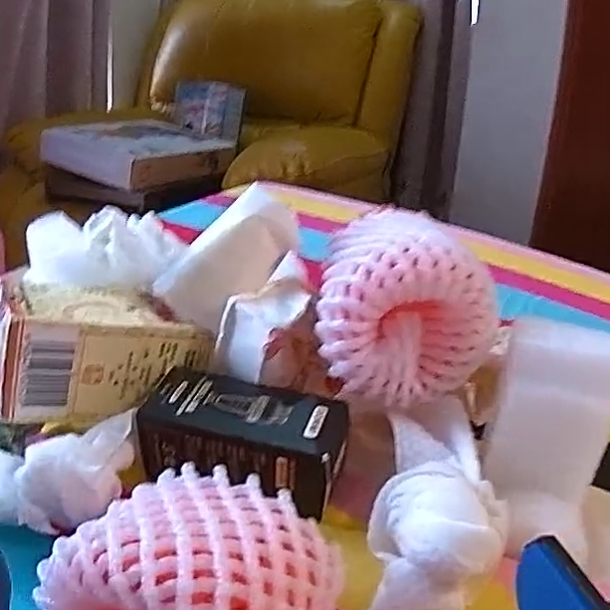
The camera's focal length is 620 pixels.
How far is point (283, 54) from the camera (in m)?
1.536
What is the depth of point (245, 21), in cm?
155.5
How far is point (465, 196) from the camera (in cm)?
163.5
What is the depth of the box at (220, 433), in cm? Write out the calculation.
Physical span ≈ 8.7 cm
Edges: (137, 413), (341, 463)
Span in the image = √((341 - 137)² + (463 - 413)²) = 210 px
Distance from the camera = focal length × physical span / span in the image = 620 × 8.7 / 210 = 25.7 cm
